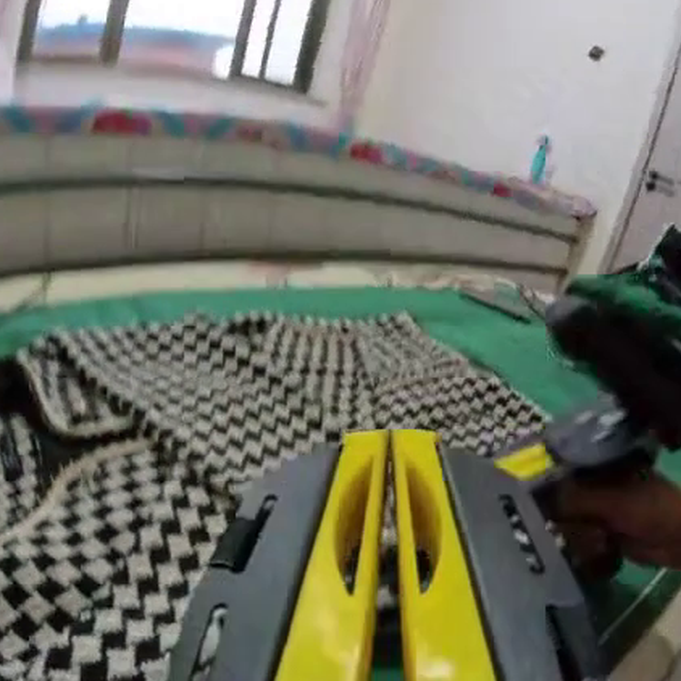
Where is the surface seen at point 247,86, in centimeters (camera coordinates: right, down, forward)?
(-67.7, -180.6, 301.2)

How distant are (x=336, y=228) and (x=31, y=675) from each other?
1.450m

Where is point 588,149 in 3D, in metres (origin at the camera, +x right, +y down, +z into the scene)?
(1.318, -1.131, 2.229)

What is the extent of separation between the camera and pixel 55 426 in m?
0.353

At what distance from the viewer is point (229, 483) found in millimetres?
324

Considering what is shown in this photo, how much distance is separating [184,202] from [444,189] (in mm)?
960

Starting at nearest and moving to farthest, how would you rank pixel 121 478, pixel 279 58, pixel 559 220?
pixel 121 478 → pixel 559 220 → pixel 279 58

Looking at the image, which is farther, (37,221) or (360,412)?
(37,221)

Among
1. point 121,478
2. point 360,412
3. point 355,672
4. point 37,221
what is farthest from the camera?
point 37,221

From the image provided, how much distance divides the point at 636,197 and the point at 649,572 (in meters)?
2.373

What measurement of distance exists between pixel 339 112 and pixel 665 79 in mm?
2243

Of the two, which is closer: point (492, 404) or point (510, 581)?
point (510, 581)

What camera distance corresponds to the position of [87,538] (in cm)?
25.8

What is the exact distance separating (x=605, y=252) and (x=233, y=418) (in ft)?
8.054

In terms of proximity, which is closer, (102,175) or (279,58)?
(102,175)

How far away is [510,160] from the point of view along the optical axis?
2.616 metres

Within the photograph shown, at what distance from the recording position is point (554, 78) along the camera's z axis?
2320mm

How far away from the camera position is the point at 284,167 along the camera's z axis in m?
1.312

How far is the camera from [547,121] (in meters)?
2.394

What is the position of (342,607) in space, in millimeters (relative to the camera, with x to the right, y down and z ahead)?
(-1, 46, 69)

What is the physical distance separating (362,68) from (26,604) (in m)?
3.758

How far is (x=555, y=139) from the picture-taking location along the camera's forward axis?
2.370m

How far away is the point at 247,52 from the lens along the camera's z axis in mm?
2925
